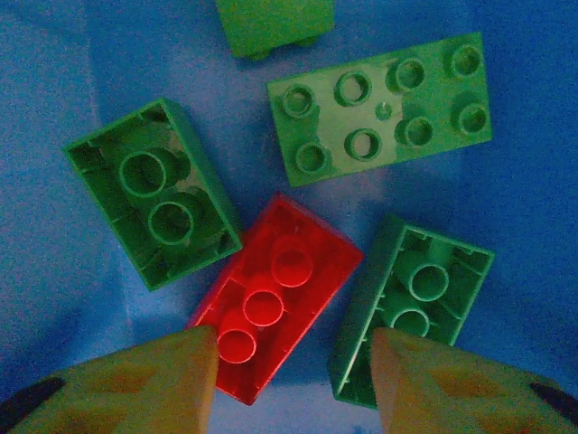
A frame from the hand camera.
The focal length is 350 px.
Does the red brick at (x=276, y=294) or point (x=486, y=391) sit farther from the camera? -> The red brick at (x=276, y=294).
Does the blue tray at (x=532, y=235) or point (x=187, y=290) sit farther from the camera? -> Point (x=187, y=290).
Does point (x=462, y=42) or point (x=447, y=295) sit farther from the camera? -> Point (x=447, y=295).
Does point (x=223, y=416) or point (x=508, y=173) sit farther from the camera? -> Point (x=223, y=416).
